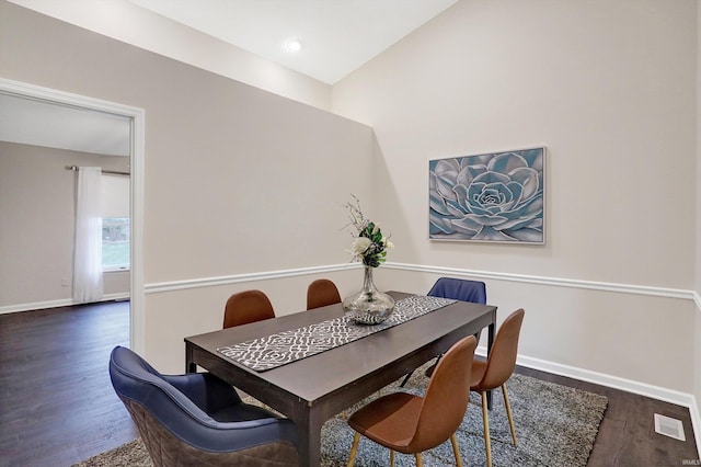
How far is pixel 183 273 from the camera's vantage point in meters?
2.81

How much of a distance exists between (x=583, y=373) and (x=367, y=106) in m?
3.72

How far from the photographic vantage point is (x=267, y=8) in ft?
11.6

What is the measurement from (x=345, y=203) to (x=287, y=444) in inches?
126

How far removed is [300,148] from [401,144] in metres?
1.29

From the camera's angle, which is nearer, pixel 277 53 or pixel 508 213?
pixel 508 213

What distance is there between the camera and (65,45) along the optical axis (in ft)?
7.39

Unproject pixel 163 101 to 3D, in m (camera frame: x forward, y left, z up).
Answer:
(2.68, 1.41, 0.99)

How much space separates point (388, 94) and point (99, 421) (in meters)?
4.19

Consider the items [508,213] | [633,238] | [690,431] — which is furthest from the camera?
[508,213]

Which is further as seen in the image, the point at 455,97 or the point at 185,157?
the point at 455,97

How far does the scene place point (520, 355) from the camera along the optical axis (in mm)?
3438

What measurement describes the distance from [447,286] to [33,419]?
3.17 m

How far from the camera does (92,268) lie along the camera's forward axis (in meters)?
5.85

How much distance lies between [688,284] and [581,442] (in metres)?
1.51

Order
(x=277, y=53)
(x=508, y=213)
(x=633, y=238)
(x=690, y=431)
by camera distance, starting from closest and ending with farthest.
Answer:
(x=690, y=431) < (x=633, y=238) < (x=508, y=213) < (x=277, y=53)

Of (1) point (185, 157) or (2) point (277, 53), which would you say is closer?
(1) point (185, 157)

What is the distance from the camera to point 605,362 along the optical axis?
299 cm

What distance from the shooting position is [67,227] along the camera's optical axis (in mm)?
5711

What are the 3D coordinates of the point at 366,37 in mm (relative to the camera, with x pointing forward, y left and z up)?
(4180, -187, 2296)

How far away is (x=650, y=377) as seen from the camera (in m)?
2.80

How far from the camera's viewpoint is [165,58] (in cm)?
270

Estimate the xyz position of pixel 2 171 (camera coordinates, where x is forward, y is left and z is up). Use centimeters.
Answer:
(513, 501, 89)
